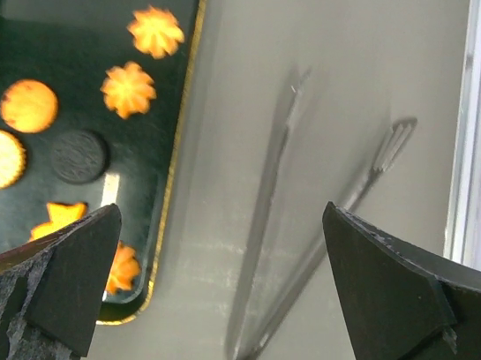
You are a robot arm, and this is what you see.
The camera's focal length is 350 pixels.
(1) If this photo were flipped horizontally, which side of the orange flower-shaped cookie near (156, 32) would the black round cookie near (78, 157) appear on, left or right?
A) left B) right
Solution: B)
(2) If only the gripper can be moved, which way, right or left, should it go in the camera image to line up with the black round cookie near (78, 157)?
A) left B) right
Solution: A)
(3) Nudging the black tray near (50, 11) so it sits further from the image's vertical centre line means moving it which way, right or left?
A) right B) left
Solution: B)
